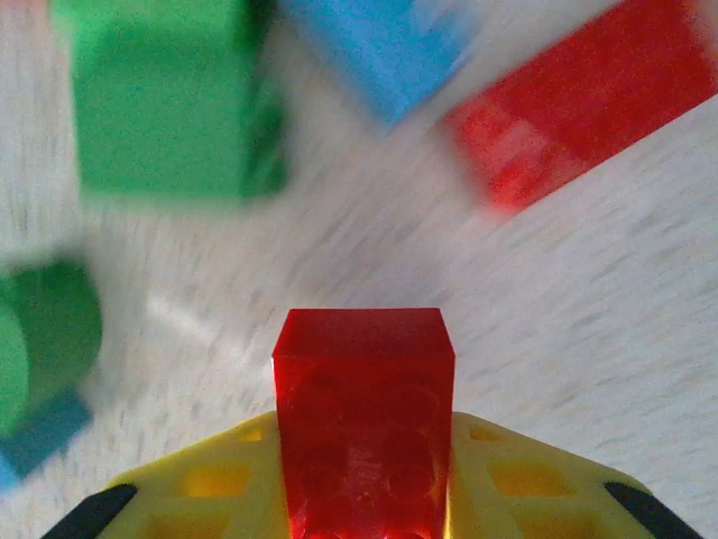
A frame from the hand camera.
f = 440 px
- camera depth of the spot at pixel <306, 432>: 7.3 cm
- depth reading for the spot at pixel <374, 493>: 7.5 cm
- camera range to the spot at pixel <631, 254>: 13.3 cm
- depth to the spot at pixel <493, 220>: 13.1 cm
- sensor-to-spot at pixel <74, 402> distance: 13.9 cm
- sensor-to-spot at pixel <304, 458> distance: 7.4 cm
